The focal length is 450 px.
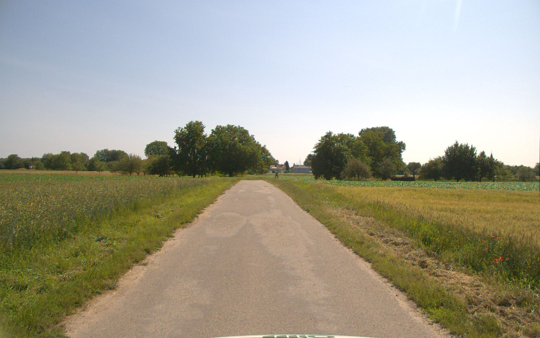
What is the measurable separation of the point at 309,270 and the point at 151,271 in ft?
7.68

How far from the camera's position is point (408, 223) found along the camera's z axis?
10478mm

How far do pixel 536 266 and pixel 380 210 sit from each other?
23.7ft

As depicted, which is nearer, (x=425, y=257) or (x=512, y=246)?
(x=512, y=246)

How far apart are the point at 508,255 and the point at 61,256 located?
6734 mm

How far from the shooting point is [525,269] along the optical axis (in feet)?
20.3

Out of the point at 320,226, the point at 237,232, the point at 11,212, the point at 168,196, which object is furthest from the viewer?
the point at 168,196

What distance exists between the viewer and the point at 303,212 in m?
15.4

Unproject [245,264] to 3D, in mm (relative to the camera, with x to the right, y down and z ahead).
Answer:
(-447, 1445, 6998)

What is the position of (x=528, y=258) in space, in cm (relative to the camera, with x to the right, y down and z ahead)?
(350, 121, 624)

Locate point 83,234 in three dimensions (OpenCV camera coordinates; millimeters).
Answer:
(-3847, 1302, 9133)

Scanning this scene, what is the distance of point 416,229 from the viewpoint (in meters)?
10.0

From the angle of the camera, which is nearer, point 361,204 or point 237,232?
point 237,232

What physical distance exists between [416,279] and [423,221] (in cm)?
452

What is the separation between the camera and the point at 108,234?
9.33 m

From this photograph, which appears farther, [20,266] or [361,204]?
[361,204]

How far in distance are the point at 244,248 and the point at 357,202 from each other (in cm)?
886

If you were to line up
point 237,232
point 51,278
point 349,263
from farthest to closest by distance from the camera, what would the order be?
1. point 237,232
2. point 349,263
3. point 51,278

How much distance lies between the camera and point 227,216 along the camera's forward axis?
46.7ft

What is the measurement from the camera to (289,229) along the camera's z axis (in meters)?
11.0

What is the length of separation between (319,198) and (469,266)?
1137 cm

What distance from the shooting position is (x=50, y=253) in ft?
23.6

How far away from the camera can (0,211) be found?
796cm
